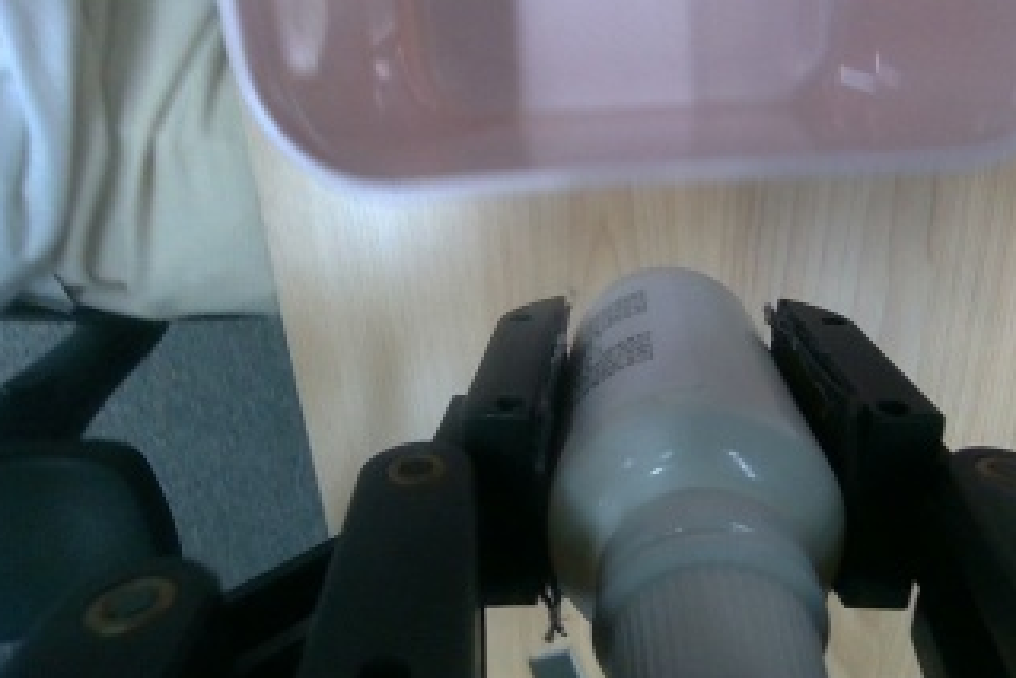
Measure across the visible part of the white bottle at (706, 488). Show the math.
Physical span ~ 3.0 cm
Opposite edges: (552, 488), (836, 488)
Span in the image = 836 - 552 = 284 px
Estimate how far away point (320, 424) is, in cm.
28.4
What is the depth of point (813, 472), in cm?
7.2
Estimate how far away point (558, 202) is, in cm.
25.7
